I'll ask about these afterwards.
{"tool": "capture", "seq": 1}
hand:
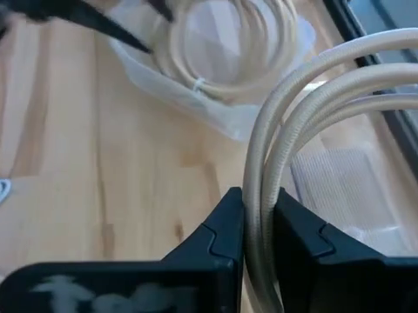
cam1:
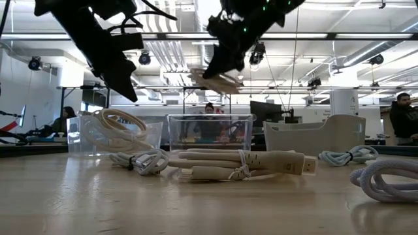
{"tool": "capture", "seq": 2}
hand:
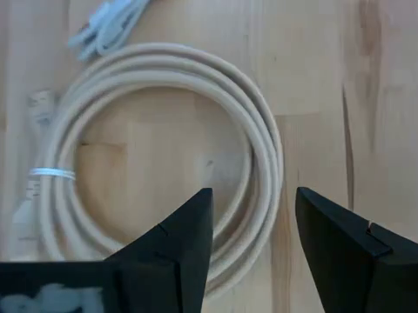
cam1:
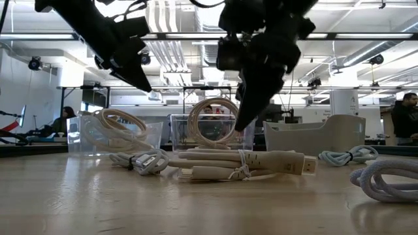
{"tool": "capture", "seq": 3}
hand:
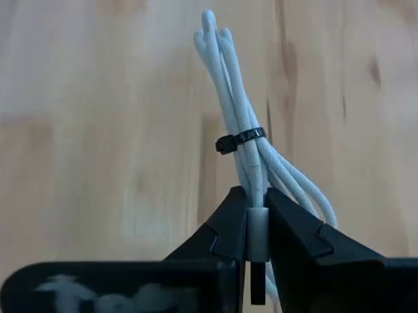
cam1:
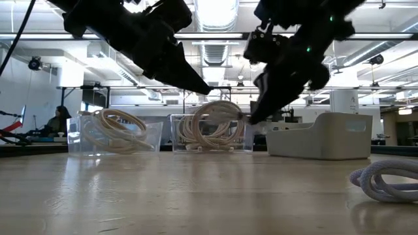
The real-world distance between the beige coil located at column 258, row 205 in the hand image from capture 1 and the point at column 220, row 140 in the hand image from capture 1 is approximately 0.236m.
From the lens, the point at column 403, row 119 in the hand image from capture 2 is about 0.146m away.
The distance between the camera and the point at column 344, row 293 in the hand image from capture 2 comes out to 0.074m.
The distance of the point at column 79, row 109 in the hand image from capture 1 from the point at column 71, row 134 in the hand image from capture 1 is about 0.034m.
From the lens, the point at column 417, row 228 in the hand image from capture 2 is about 0.140m away.
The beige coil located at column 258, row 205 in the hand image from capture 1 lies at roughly 0.093m from the camera.
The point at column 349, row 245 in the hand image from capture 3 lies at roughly 0.063m from the camera.
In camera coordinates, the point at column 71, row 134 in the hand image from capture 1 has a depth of 0.326m.
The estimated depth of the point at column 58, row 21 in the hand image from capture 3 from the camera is 0.204m.
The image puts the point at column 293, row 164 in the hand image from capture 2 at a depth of 0.158m.
